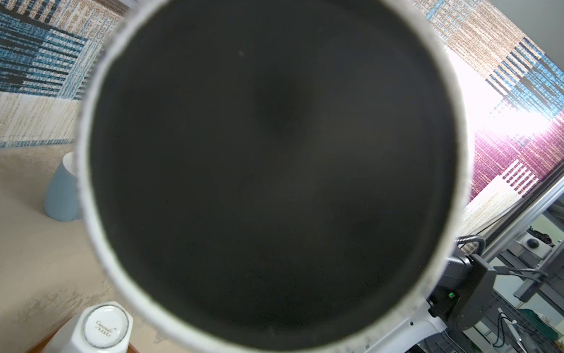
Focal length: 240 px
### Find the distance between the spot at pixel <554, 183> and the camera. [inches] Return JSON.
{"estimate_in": 24.0}

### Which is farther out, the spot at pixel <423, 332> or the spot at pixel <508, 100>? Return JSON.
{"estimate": "spot at pixel <508, 100>"}

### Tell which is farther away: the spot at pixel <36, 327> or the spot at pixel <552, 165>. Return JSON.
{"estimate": "spot at pixel <552, 165>"}

